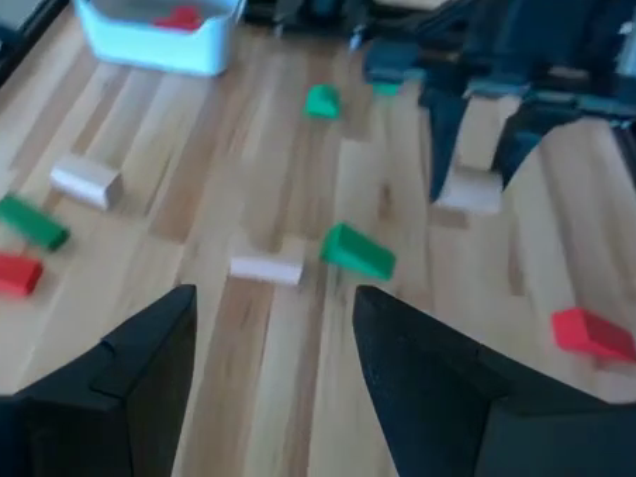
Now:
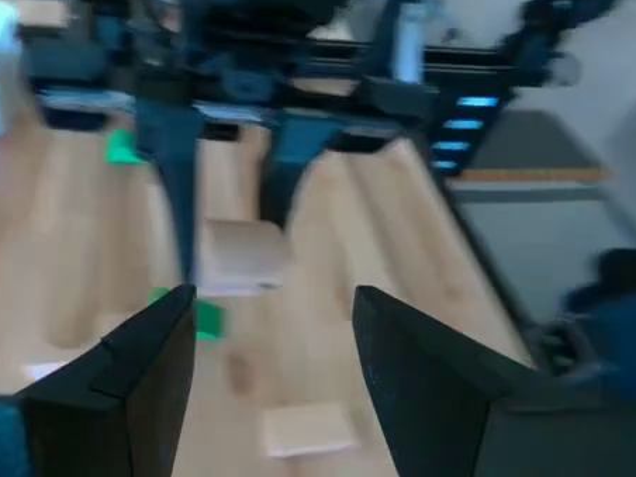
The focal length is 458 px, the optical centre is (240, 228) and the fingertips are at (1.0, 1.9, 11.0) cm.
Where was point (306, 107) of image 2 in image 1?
[554, 90]
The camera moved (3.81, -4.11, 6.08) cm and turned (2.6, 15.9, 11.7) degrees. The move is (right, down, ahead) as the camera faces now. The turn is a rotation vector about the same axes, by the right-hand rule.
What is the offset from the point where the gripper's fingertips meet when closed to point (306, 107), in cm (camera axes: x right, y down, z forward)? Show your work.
In image 1: (554, 90)
Lens distortion: too large to triangulate
Estimated depth: about 21.3 cm
Right of the camera = (x - centre x) * depth / focal length = (306 - 240) * 21.3 / 458 = 3.1 cm
Down from the camera = (y - centre y) * depth / focal length = (107 - 228) * 21.3 / 458 = -5.6 cm
From the fingertips = (right, down, depth) - fingertips = (3.1, -5.6, 21.3) - (1.0, 1.9, 11.0) = (2.1, -7.5, 10.3) cm
Between the fingers? no
